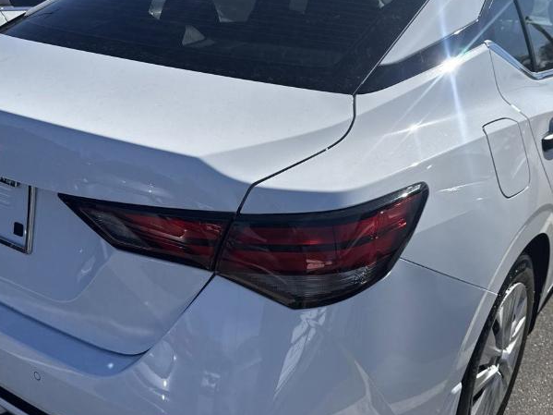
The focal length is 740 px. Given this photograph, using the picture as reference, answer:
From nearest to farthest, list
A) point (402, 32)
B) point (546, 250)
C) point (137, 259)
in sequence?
point (137, 259) < point (402, 32) < point (546, 250)

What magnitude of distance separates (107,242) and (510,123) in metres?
1.25

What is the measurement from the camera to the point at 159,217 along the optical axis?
5.28 feet

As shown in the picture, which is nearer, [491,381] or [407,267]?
[407,267]

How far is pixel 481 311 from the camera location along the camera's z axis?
2.02 meters

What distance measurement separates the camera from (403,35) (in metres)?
2.09

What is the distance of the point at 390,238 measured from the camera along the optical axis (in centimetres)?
166

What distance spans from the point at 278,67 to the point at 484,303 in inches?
34.1

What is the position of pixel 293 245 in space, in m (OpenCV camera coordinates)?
(0.04, 0.08, 1.56)

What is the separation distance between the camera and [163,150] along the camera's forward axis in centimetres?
162

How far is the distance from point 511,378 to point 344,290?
1.32 metres

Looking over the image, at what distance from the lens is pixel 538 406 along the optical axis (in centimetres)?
282

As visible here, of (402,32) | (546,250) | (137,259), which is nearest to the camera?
(137,259)

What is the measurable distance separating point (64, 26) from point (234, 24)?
0.60 meters

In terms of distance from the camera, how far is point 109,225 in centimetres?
168

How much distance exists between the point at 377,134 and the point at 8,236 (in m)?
0.97

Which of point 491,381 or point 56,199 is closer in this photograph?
point 56,199

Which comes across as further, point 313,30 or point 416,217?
point 313,30

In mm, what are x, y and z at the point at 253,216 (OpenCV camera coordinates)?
(-48, 20, 1556)

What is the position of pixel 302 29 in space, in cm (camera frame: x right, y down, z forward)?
(8, -54, 225)

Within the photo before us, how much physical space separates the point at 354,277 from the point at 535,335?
2.00 metres

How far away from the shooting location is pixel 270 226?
156cm

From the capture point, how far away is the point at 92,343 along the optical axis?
1.78m
